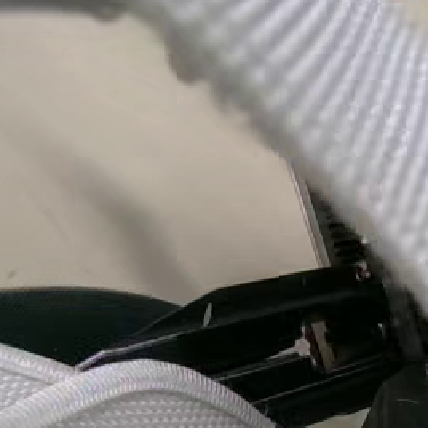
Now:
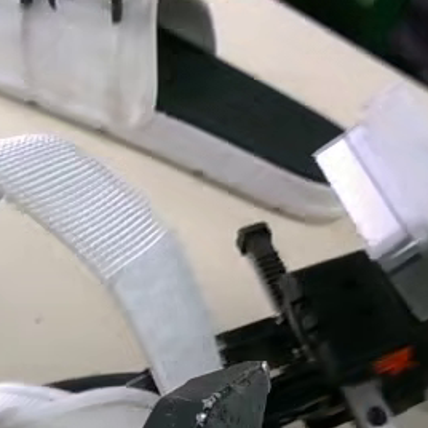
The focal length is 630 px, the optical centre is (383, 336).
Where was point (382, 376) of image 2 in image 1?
moved
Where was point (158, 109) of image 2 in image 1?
out of view
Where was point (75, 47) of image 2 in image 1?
out of view
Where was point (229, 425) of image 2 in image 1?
on the gripper
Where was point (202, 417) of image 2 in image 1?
on the gripper
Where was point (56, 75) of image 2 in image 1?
out of view
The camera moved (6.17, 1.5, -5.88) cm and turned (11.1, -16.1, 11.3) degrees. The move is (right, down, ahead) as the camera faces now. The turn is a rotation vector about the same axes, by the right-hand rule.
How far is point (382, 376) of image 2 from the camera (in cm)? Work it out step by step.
Match in image 1: it moved, so can't triangulate
Estimated depth ≈ 19.4 cm
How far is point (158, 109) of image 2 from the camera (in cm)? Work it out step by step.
Match in image 1: out of view, so can't triangulate
Estimated depth ≈ 30.5 cm
